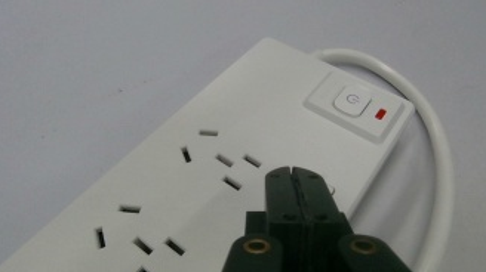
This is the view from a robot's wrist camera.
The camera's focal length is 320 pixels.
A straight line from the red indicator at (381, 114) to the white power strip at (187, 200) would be 9.0 centimetres long.
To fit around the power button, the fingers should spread 1.3 centimetres.
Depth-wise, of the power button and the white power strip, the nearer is the white power strip.
